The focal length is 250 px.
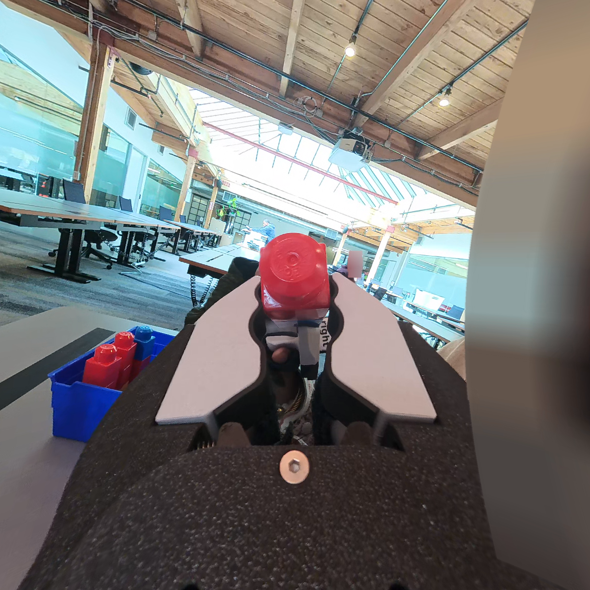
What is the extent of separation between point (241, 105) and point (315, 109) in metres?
1.132

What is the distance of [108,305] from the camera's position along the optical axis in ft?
7.952

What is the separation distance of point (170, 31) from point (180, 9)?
95.4 centimetres

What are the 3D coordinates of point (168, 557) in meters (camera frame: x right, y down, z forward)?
(-0.020, 0.042, 0.039)

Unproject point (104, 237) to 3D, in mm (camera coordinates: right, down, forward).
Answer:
(-2507, -764, 3265)

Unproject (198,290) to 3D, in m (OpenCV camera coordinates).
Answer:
(-1.491, -0.074, 3.832)

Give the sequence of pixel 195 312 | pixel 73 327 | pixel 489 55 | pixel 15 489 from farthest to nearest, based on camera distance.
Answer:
pixel 489 55, pixel 195 312, pixel 73 327, pixel 15 489

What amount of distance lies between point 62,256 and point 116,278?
0.610 m

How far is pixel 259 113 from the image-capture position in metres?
3.826

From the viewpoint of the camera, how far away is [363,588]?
0.120ft

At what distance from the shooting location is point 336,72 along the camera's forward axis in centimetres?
321.4

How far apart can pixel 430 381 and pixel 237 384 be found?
5.5 cm

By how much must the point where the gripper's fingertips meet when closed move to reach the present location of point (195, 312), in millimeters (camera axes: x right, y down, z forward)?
(-445, 89, 966)

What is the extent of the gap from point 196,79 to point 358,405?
496.9 cm

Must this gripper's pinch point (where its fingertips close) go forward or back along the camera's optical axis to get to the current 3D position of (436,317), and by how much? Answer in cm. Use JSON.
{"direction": "forward", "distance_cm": 422.8}

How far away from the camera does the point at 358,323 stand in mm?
93

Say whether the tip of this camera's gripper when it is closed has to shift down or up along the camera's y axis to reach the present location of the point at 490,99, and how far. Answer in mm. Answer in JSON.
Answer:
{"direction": "up", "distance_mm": 2303}

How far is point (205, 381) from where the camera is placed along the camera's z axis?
2.82 inches

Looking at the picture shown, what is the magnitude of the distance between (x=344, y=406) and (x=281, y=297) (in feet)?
0.165

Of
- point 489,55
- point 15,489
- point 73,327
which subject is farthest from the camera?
point 489,55

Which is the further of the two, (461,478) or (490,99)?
(490,99)

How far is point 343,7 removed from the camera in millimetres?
2443

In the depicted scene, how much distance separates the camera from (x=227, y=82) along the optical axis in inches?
144.62

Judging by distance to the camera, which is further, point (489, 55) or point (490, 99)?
point (490, 99)

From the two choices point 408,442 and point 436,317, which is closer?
point 408,442

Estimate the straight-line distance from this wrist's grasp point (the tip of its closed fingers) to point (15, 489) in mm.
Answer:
420

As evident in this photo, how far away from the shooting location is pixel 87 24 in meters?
3.315
